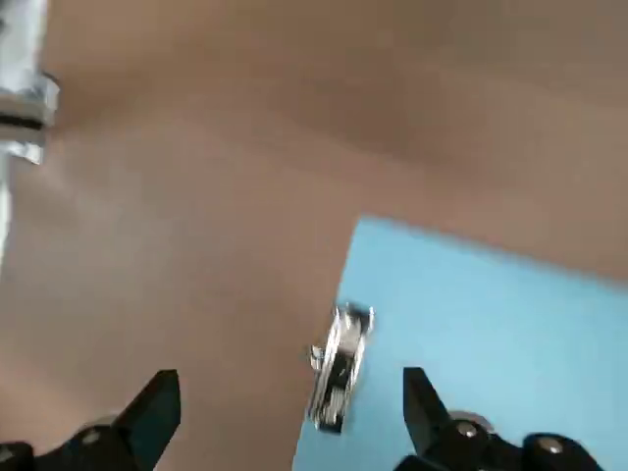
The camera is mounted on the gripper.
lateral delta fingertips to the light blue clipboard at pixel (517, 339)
Approximately 140 mm right.

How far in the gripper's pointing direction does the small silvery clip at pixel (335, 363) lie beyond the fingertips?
123 mm along the approach axis.

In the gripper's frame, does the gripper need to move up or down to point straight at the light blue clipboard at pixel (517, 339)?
It's down in the gripper's frame.

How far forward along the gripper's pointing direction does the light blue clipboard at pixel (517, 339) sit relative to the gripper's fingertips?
It's 89 mm.

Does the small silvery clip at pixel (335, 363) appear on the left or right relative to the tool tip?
Right, as far as I can tell.

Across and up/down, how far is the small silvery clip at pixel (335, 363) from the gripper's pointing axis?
It's 23 mm right and 55 mm down in the gripper's frame.

